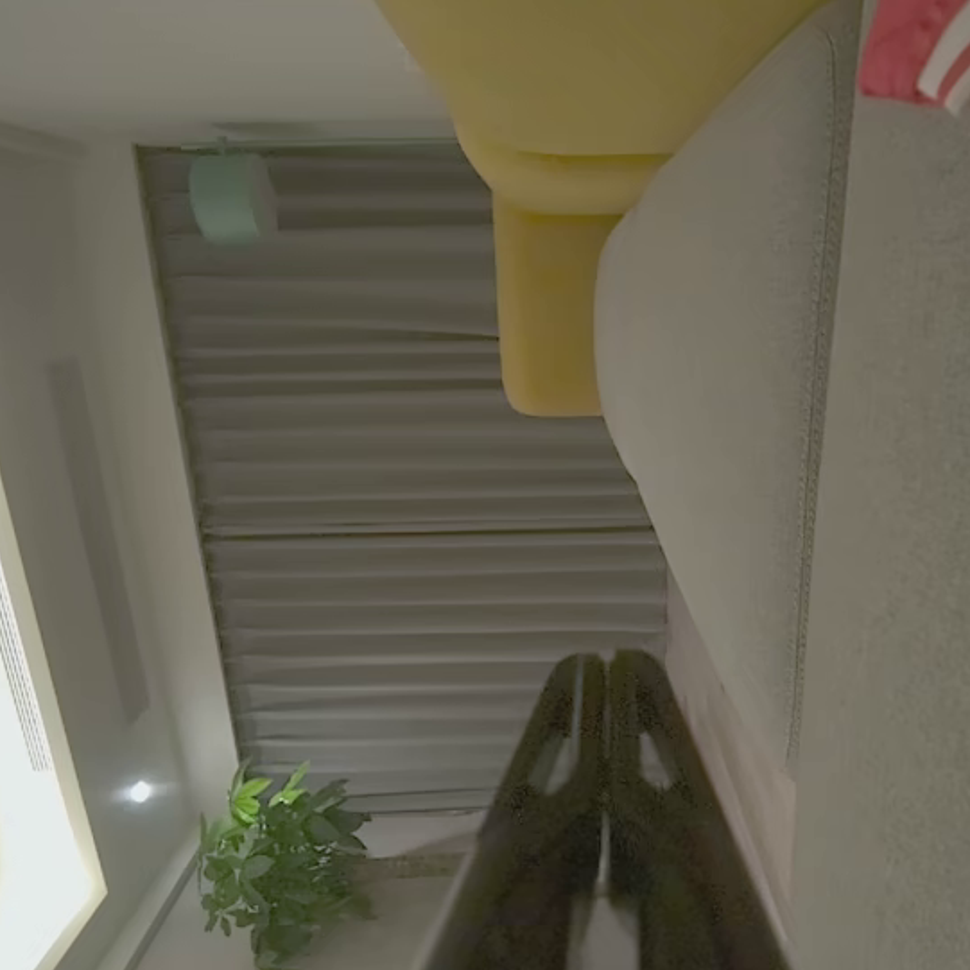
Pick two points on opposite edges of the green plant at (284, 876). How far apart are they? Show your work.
True span ≈ 56.3 cm
Edge pixels: (199, 882), (351, 872)
Apparent span = √((351 - 199)² + (882 - 872)²) = 152 px
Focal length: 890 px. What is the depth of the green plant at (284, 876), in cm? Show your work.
Depth = focal length · true span / apparent span = 890 · 56.3 / 152 = 329.7 cm
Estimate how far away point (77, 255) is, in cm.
326.4
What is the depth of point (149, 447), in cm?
351.8
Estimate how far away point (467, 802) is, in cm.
420.8
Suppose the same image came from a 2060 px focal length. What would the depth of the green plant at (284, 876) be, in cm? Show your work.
Depth = focal length · true span / apparent span = 2060 · 56.3 / 152 = 763.0 cm
